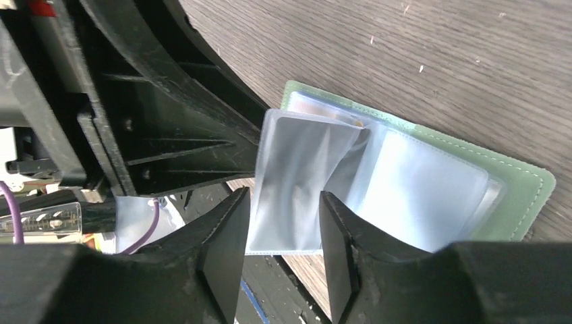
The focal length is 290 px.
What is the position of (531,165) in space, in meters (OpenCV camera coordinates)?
(0.099, 0.001, 0.117)

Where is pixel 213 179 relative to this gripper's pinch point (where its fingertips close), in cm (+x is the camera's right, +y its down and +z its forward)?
(-3.6, -0.8, 0.3)

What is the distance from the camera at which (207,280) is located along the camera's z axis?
79mm

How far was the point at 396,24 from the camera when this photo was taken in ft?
0.504

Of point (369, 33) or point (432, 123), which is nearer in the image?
point (432, 123)

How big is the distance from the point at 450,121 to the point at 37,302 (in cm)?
15.4

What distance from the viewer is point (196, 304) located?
7.0 cm

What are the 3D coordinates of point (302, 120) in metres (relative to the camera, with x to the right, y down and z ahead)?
(0.007, -0.020, 0.136)

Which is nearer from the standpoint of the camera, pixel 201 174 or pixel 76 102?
pixel 76 102

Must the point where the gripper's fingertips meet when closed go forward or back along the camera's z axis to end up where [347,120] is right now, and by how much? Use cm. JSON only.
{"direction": "forward", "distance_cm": 2.5}

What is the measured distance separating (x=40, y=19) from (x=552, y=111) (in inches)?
7.20

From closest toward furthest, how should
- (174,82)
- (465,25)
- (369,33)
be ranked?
(174,82), (465,25), (369,33)

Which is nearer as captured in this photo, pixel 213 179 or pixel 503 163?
pixel 503 163

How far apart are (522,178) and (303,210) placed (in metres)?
0.098

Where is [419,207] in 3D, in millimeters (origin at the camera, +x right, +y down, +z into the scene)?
(64, 22, 141)

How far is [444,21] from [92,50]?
0.484 ft

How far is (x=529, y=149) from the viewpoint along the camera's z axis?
0.118 metres

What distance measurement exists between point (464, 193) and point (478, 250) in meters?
0.109

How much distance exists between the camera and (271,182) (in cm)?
14.2

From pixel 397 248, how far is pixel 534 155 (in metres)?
0.088

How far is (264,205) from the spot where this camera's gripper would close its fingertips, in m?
0.010

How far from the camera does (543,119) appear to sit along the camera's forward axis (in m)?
0.114

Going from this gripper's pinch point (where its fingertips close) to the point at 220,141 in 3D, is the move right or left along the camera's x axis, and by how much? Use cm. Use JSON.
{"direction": "left", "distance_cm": 2.9}

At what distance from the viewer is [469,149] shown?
0.124 m

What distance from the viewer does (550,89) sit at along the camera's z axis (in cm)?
11.2

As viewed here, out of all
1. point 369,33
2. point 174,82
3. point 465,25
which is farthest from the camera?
point 369,33

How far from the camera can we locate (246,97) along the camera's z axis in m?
0.156
